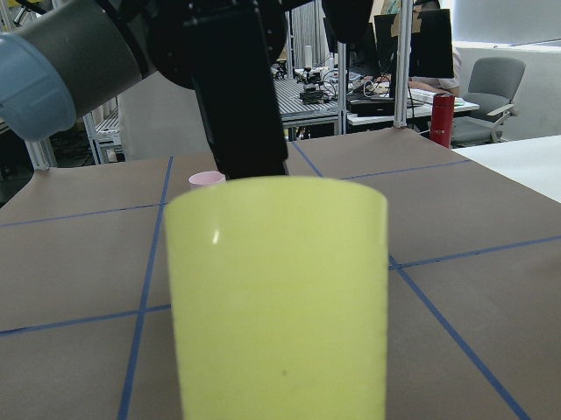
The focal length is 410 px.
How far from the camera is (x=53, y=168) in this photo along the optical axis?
1297 mm

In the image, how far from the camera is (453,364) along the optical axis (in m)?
0.464

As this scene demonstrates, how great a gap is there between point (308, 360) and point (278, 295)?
0.022 metres

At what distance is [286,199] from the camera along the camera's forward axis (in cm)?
12.1

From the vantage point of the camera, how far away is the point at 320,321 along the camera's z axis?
12.3 centimetres

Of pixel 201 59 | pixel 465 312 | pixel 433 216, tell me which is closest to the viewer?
pixel 201 59

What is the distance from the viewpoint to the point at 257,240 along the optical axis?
121 mm

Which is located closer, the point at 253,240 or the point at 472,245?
the point at 253,240

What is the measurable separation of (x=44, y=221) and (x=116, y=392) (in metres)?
0.597

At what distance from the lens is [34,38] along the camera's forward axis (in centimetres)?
26.6

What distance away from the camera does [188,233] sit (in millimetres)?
131

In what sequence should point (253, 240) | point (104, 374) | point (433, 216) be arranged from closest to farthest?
1. point (253, 240)
2. point (104, 374)
3. point (433, 216)

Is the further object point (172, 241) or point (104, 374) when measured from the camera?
point (104, 374)

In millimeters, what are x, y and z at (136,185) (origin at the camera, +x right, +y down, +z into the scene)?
(-389, -61, 1086)

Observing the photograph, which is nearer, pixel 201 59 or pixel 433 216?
pixel 201 59

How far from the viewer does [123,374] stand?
19.27 inches

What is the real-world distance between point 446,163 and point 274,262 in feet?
3.460

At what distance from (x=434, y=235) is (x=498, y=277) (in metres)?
0.145

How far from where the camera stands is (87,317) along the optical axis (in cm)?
59.2

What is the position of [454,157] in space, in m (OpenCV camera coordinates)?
(0.474, -0.142, 1.110)

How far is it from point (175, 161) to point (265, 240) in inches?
46.98

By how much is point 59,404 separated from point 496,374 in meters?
0.490

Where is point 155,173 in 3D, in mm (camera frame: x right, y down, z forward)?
(-362, -101, 1165)
